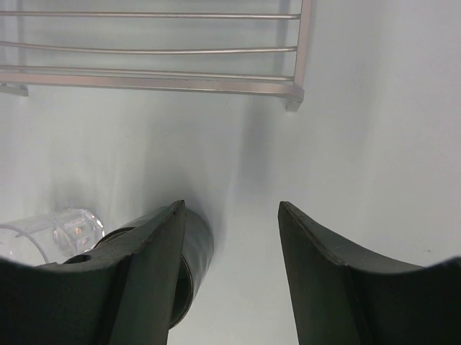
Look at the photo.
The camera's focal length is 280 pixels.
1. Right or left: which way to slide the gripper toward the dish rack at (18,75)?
left
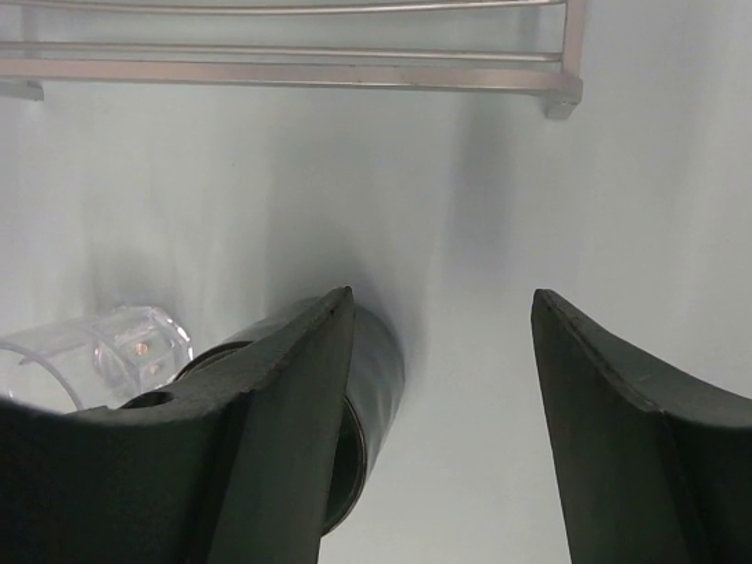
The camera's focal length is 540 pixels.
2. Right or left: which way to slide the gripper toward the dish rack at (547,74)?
right
